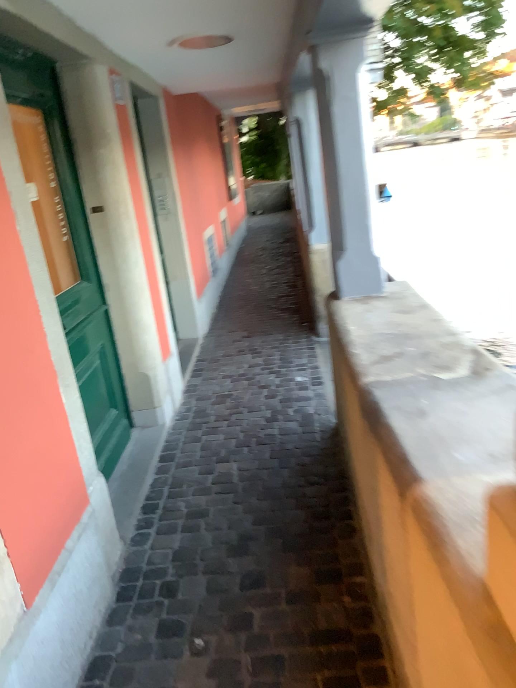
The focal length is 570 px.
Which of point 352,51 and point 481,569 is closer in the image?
point 481,569

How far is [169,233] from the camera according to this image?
4.54 metres

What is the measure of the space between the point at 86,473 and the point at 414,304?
4.71ft

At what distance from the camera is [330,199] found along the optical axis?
8.27 feet

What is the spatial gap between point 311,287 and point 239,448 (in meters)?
2.01

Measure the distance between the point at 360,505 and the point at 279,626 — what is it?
1.69ft

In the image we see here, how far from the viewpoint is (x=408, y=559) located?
1.26 m

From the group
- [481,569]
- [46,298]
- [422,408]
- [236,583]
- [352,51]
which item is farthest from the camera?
[352,51]

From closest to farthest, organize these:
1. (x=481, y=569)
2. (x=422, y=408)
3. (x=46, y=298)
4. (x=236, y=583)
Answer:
1. (x=481, y=569)
2. (x=422, y=408)
3. (x=46, y=298)
4. (x=236, y=583)

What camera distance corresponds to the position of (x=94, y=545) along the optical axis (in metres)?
1.94

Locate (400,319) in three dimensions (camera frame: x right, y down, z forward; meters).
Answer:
(0.54, -0.06, 2.17)

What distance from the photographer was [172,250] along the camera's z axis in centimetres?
456

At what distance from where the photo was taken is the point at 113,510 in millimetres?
2432

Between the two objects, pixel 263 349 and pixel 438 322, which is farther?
pixel 263 349

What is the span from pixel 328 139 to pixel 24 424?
1.69 meters

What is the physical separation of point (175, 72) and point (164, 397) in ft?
7.46

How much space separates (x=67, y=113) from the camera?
9.10ft

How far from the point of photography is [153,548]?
88.5 inches

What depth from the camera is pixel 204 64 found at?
3777 mm

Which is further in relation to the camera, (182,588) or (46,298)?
(182,588)

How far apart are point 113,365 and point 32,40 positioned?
1.56 m

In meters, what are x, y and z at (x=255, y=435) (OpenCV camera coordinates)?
(-0.01, 0.53, 3.06)

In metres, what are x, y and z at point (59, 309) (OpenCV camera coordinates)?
(-0.85, -0.12, 2.47)
